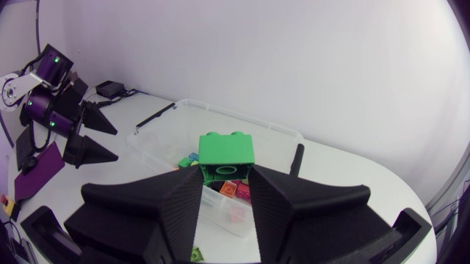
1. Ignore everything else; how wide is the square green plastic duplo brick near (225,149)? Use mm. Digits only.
30
